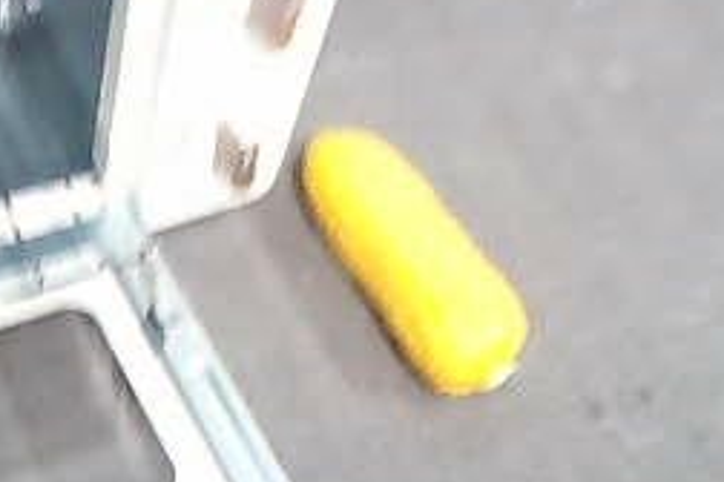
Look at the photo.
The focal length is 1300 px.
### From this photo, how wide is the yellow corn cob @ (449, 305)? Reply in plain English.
From the image, the width of the yellow corn cob @ (449, 305) is estimated at 48mm.

